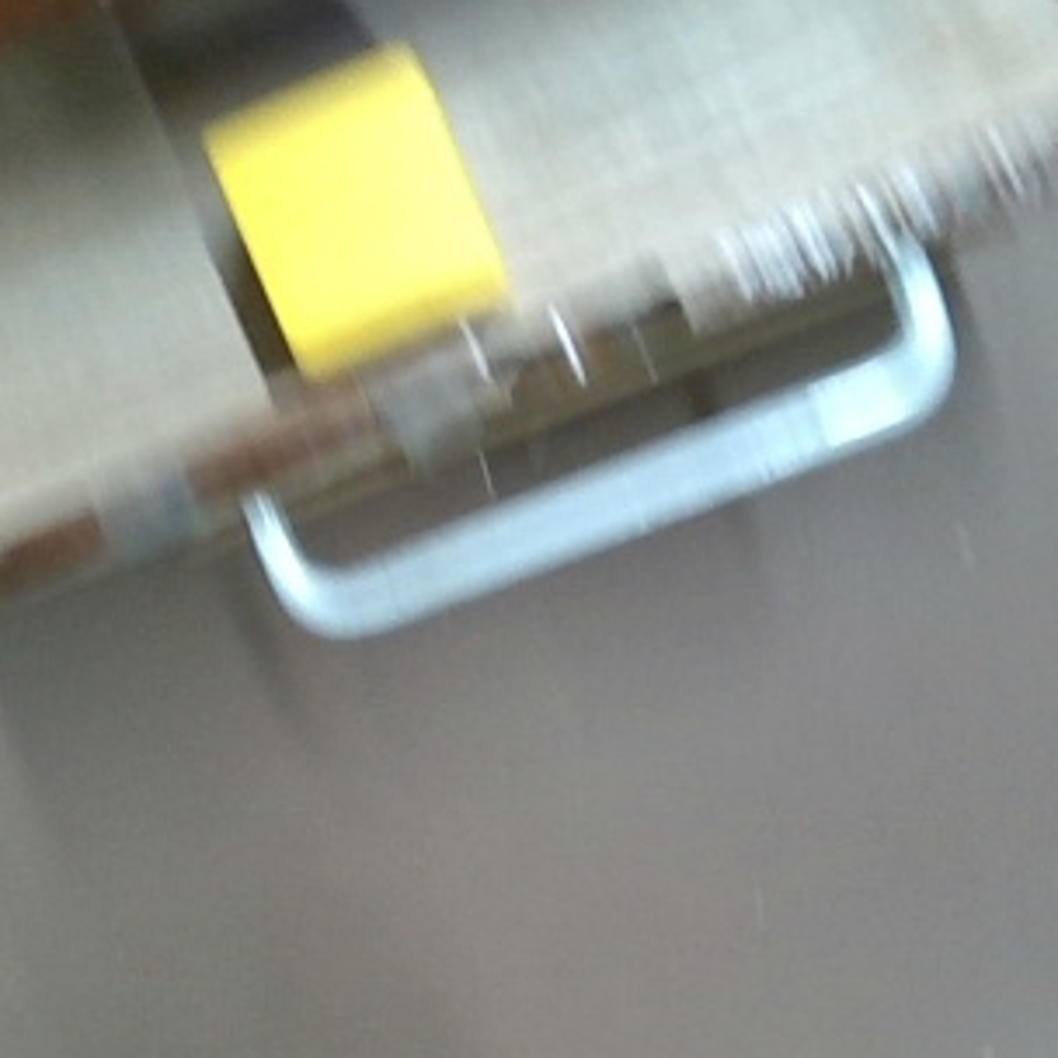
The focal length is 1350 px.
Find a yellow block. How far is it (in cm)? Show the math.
Location: (363, 224)
Edge pixels: (250, 257), (464, 165)
Span in pixels = sqrt((464 - 250)**2 + (257 - 165)**2) = 233 px
Real span ~ 4.9 cm
Depth = focal length * real span / span in pixels = 1350 * 4.9 / 233 = 28.4 cm
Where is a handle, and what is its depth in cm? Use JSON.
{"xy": [864, 405], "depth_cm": 36.9}
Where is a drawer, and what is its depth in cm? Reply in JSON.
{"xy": [725, 85], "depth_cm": 32.8}
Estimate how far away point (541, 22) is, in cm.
32.5
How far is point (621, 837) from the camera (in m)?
0.477
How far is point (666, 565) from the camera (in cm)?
46.6
